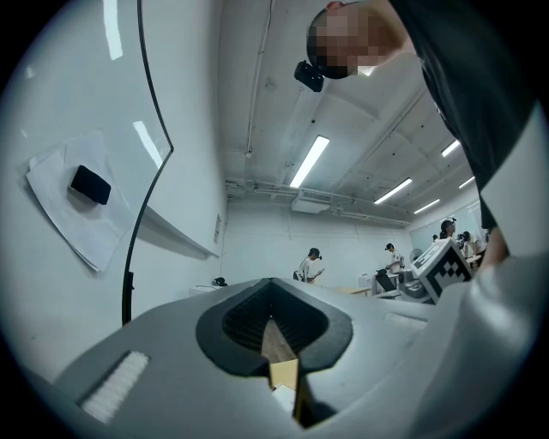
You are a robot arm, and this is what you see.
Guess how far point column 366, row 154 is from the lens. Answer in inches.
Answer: 97.1 inches
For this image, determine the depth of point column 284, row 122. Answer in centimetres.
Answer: 193.5 centimetres
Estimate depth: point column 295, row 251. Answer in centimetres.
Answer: 332.6 centimetres
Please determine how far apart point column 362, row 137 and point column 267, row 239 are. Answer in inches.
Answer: 127.4 inches
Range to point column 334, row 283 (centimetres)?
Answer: 322.5 centimetres
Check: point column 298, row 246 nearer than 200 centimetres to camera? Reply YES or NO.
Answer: NO
